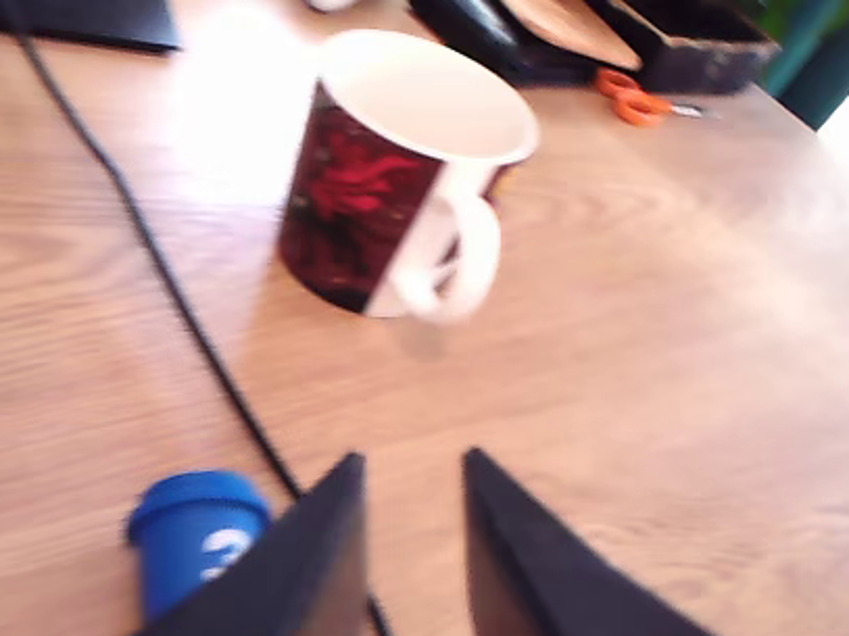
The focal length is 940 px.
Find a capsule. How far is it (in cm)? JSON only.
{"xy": [197, 536], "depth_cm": 22.6}
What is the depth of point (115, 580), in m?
0.246
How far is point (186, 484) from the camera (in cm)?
23.4
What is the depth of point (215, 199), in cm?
38.3
